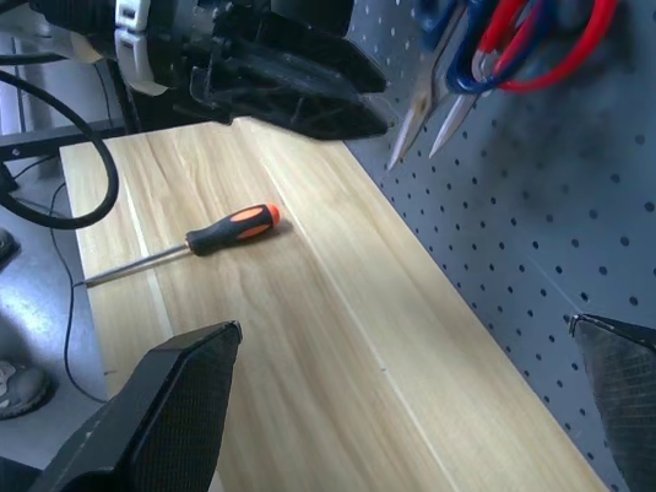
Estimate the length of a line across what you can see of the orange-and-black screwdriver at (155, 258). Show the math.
Physical size ≈ 17.3 cm
Opposite edges: (88, 285), (279, 211)
Size in the image = sqrt((279 - 88)^2 + (285 - 211)^2) = 205 px
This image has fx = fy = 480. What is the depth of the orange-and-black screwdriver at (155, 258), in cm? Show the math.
Distance = focal length * physical size / size in the image = 480 * 17.3 / 205 = 40.5 cm
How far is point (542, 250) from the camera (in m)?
0.320
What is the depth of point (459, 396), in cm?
36.4
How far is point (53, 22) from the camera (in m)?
0.219
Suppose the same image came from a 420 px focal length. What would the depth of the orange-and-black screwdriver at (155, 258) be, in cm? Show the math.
Distance = focal length * physical size / size in the image = 420 * 17.3 / 205 = 35.4 cm
